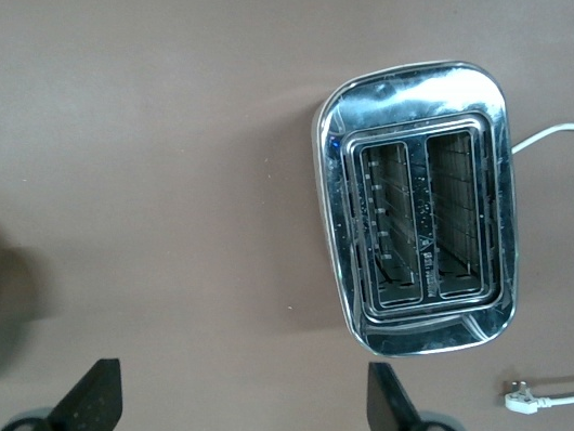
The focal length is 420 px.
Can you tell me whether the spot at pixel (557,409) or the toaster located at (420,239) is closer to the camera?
toaster located at (420,239)
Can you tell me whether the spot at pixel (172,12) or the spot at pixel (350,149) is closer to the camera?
spot at pixel (350,149)
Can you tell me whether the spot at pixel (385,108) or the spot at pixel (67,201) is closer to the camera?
spot at pixel (385,108)
